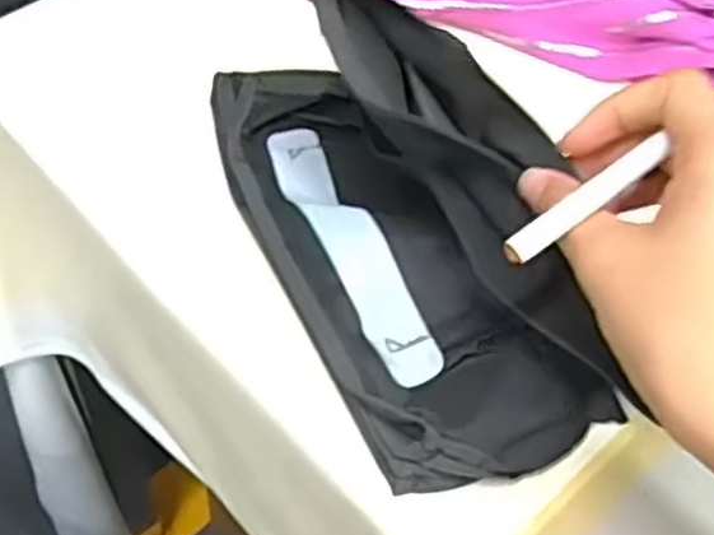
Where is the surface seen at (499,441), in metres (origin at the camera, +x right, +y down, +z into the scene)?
(0.058, 0.070, 0.374)

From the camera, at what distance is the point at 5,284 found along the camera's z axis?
64.1 centimetres

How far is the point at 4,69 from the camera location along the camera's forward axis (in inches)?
20.42

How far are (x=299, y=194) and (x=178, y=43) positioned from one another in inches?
8.39

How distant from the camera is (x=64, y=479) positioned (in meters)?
0.84

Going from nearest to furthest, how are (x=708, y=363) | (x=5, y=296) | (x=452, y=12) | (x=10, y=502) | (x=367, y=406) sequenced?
(x=708, y=363) → (x=367, y=406) → (x=452, y=12) → (x=5, y=296) → (x=10, y=502)

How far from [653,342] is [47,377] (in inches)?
23.49

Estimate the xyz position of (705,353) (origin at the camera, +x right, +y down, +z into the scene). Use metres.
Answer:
(0.099, 0.024, 0.264)

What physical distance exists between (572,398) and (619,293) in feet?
0.34

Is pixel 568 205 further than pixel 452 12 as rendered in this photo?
No

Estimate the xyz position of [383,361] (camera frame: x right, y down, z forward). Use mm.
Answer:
(11, 40, 392)

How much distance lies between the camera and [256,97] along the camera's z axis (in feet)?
1.57

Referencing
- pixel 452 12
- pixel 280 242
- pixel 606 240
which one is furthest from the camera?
pixel 452 12

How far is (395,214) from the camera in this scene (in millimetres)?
444

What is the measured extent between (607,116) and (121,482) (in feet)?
2.99

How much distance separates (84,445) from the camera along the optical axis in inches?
32.78

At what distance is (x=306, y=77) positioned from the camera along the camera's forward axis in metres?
0.49

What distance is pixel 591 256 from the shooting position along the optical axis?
0.982 feet

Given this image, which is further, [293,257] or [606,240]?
[293,257]

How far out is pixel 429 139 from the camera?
39.3 cm

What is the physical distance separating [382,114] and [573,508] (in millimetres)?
180

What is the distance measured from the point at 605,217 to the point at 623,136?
1.47 inches

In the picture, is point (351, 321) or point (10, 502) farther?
point (10, 502)
